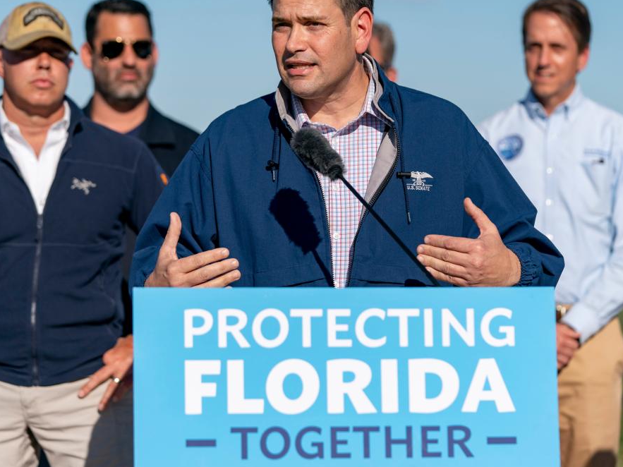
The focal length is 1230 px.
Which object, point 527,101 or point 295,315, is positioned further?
point 527,101

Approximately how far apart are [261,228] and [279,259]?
12 cm

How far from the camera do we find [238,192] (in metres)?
3.94

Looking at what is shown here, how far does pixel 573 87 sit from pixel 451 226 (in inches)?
108

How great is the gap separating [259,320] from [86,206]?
234 centimetres

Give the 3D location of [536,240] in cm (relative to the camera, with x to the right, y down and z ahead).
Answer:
(70, 2, 381)

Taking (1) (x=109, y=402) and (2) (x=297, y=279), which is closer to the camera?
(2) (x=297, y=279)

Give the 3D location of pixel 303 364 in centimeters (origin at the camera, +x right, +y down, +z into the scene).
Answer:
(-2, 33, 306)

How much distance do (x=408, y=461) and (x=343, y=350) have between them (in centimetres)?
32

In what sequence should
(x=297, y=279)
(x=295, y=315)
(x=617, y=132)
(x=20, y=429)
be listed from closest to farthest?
(x=295, y=315)
(x=297, y=279)
(x=20, y=429)
(x=617, y=132)

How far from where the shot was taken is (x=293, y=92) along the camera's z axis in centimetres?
396

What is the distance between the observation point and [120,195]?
535cm

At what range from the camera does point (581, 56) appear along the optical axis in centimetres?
640

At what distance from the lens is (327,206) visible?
391 cm

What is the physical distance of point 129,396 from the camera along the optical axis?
539cm

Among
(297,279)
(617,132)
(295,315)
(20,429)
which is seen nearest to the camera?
(295,315)

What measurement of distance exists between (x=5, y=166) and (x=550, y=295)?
9.24 ft

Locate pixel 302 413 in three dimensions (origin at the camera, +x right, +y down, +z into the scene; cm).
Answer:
(-2, 45, 305)

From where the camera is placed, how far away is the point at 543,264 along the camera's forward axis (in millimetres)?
3750

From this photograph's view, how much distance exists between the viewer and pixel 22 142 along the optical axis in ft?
17.5

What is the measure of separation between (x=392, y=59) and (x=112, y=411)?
3.19m

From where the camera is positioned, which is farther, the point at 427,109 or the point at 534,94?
the point at 534,94

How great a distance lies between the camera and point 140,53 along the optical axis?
676 cm
